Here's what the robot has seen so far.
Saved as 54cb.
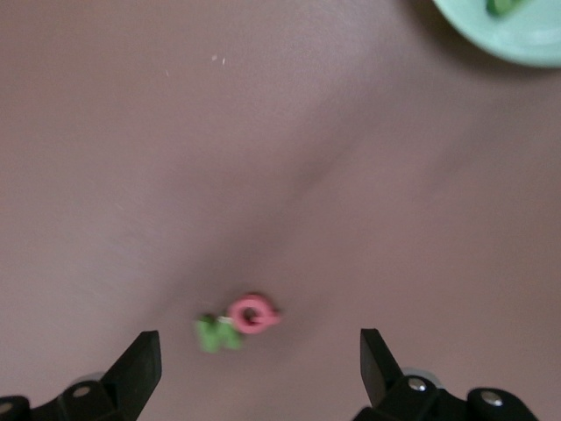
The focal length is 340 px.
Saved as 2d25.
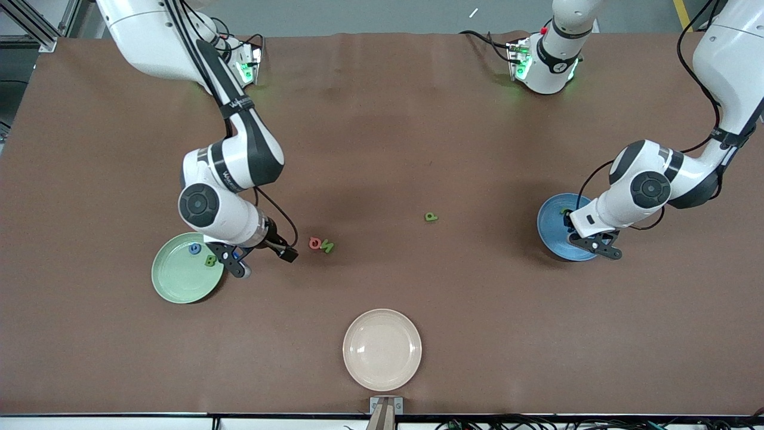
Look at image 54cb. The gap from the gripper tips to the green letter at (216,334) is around 0.137 m.
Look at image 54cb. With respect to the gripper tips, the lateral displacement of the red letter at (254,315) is 0.012 m left.
